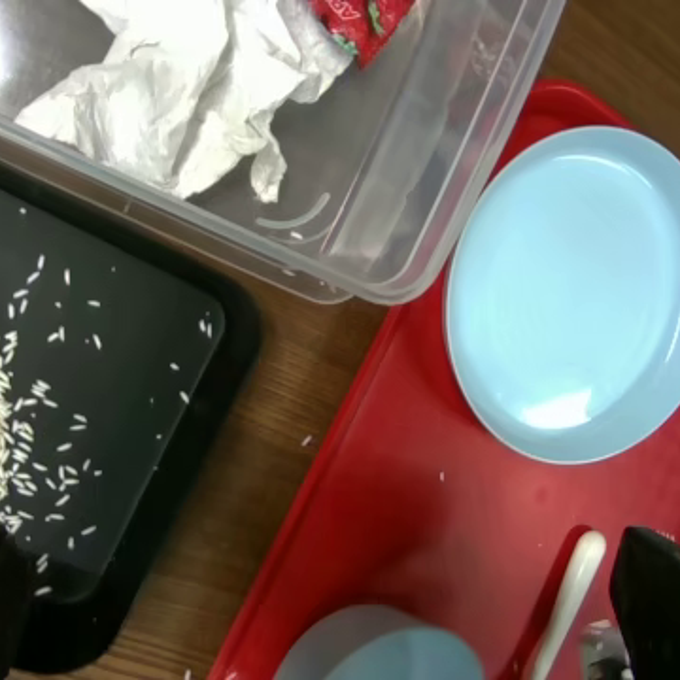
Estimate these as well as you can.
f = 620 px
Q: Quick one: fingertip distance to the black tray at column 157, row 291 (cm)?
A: 21.1
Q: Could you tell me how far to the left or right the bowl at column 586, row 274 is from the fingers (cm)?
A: right by 15.4
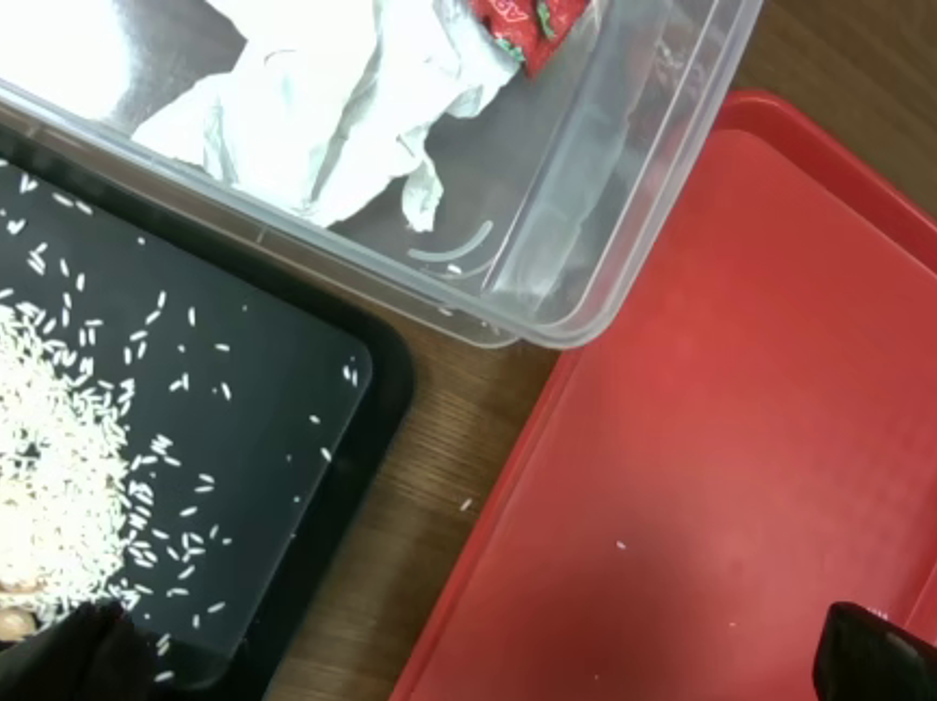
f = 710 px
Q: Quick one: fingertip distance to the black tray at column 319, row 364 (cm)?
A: 21.0
